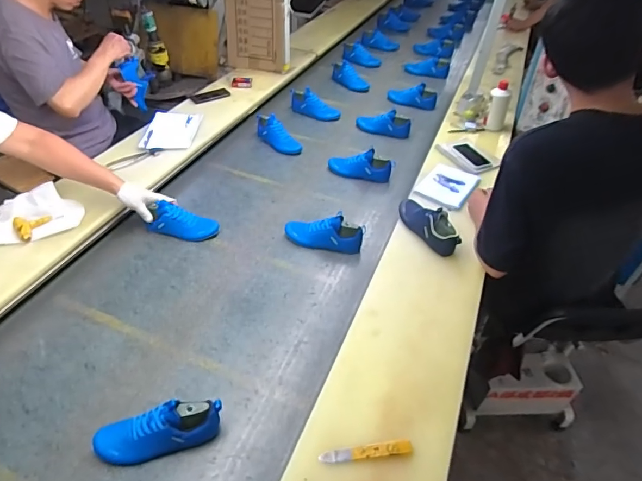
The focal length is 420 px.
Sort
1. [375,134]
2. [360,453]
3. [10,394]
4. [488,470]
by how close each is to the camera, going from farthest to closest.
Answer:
[375,134], [488,470], [10,394], [360,453]

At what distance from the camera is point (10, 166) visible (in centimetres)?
161.2

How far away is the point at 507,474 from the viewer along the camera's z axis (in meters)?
1.476

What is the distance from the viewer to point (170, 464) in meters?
0.791

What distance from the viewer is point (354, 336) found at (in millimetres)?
963

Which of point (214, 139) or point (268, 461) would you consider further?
point (214, 139)

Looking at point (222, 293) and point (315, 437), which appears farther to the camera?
point (222, 293)

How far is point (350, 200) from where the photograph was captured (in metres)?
1.471

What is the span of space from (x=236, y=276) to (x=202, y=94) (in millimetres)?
1127

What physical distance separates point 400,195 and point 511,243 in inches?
20.55

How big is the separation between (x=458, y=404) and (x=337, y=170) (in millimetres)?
940

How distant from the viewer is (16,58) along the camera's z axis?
129.7 cm

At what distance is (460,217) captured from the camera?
1.321 metres

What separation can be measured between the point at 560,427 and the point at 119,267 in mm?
1724

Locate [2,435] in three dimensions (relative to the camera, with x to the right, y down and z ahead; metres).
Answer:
(-0.633, 0.388, 0.821)

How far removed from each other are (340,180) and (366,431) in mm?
943

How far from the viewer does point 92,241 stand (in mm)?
1193

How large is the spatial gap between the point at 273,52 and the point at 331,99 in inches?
14.74

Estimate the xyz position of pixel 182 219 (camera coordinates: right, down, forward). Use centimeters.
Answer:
(-40.5, -6.2, 122.1)

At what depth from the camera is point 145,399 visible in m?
0.887

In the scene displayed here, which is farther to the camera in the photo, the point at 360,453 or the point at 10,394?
the point at 10,394

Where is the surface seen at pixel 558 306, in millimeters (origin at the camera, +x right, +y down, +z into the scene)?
(595, 166, 1072)

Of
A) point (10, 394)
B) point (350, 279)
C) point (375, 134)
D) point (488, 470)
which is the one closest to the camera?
point (10, 394)
